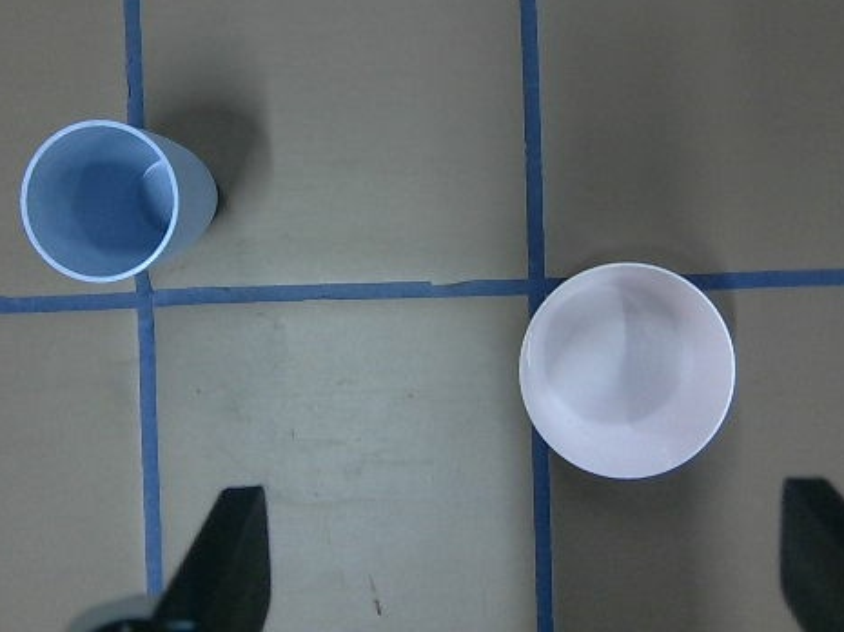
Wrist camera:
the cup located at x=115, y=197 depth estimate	0.496 meters
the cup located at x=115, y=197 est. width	0.091 meters
